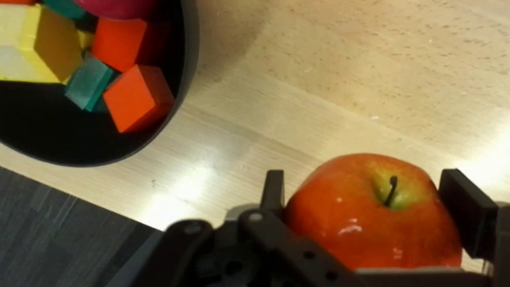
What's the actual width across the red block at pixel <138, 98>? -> I'd estimate 4.2 cm.
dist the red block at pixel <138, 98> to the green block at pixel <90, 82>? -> approx 3.9 cm
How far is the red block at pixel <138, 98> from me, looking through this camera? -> Looks like 21.6 cm.
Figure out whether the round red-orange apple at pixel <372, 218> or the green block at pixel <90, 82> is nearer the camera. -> The round red-orange apple is the nearer one.
